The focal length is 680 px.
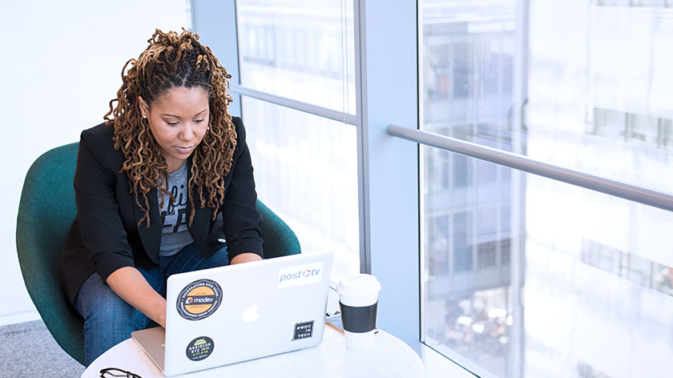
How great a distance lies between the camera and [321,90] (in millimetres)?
2990

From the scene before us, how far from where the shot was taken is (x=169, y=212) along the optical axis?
174 centimetres

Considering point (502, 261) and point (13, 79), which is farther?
point (13, 79)

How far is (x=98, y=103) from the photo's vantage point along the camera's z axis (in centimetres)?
293

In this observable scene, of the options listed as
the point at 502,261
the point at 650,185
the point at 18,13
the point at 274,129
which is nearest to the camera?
the point at 650,185

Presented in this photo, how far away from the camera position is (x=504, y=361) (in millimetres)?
2014

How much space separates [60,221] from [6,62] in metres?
1.13

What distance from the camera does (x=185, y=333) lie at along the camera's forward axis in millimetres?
1195

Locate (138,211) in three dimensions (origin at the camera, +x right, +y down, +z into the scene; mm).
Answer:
(-491, 57, 1675)

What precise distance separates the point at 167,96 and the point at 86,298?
535mm

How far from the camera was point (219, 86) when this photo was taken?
65.8 inches

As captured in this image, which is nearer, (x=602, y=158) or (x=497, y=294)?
(x=602, y=158)

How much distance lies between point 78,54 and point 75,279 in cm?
148

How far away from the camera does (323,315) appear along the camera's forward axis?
1313 millimetres

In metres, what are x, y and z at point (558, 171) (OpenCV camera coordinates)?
(0.51, -0.04, 1.54)

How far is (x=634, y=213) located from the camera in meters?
1.56

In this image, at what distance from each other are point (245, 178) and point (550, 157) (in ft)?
2.62

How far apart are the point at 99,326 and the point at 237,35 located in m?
2.07

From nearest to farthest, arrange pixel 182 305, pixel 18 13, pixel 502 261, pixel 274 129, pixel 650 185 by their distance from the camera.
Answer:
1. pixel 182 305
2. pixel 650 185
3. pixel 502 261
4. pixel 18 13
5. pixel 274 129

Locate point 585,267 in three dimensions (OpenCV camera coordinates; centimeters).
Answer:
(63, 20, 171)

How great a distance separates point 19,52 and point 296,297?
2.06 m

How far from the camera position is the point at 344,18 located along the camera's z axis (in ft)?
8.06

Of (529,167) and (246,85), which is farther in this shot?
(246,85)
